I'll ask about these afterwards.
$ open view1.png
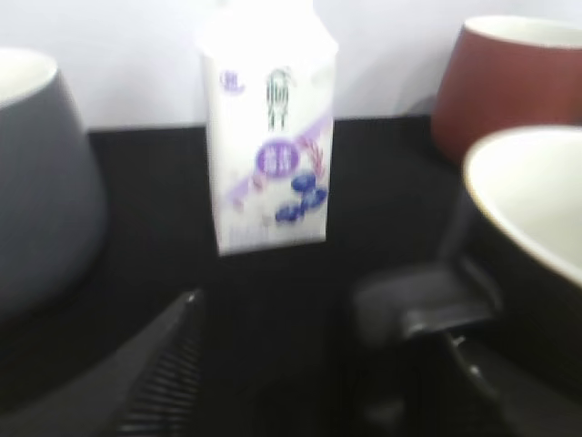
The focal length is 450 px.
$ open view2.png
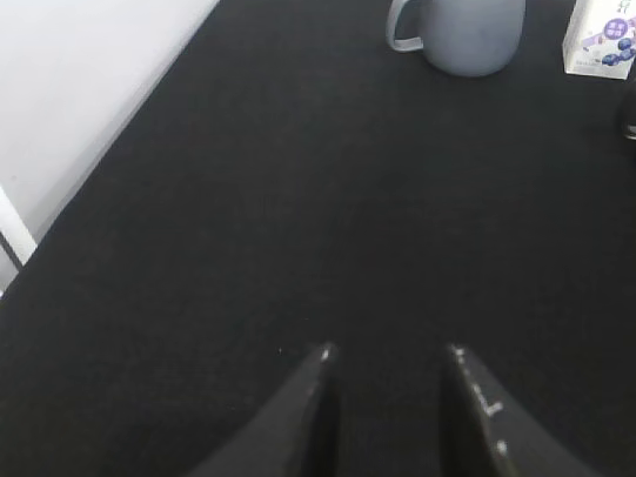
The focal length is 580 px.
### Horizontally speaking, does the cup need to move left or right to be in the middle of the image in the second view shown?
left

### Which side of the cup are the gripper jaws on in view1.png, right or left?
right

